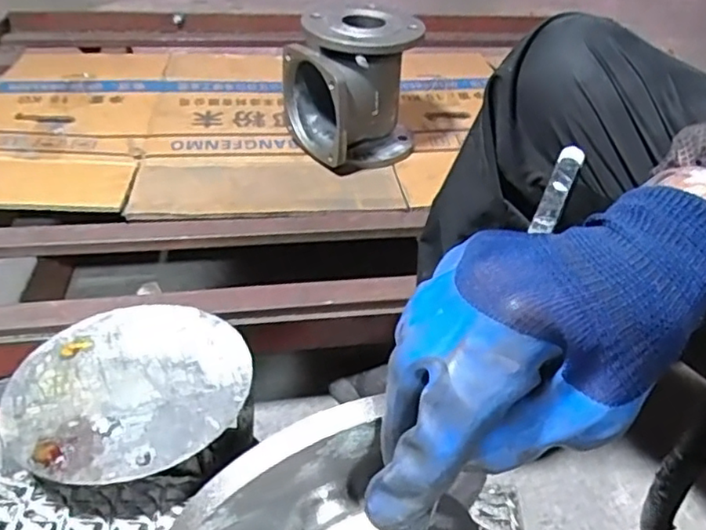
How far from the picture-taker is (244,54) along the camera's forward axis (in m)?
1.36

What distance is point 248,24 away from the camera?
1.43m

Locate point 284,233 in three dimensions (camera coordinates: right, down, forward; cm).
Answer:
(-9.0, -4.3, 83.6)

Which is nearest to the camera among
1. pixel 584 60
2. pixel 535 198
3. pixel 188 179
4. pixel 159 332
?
pixel 584 60

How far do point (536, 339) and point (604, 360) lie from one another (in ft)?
0.09

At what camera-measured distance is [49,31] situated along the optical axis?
4.346 feet

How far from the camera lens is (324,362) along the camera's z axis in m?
0.78

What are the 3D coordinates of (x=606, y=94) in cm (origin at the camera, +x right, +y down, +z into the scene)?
(17.3, -11.7, 40.6)

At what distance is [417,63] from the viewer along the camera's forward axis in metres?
1.26

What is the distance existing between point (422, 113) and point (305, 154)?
0.26 metres

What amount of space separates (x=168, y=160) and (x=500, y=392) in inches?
32.82

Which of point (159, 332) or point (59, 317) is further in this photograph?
point (59, 317)

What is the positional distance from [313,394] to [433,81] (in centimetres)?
71.3

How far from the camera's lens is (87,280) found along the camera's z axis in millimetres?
913

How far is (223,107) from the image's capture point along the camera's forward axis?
3.550ft

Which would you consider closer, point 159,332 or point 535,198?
point 535,198

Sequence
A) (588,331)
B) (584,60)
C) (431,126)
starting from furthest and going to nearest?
(431,126)
(584,60)
(588,331)

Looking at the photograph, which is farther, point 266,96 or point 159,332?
point 266,96

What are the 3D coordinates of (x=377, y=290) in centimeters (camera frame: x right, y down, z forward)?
(3.0, 3.0, 73.7)

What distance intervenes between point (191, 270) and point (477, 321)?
0.79 meters

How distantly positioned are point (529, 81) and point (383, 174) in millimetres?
513

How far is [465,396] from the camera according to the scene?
0.21m

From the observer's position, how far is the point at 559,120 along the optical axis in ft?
1.41
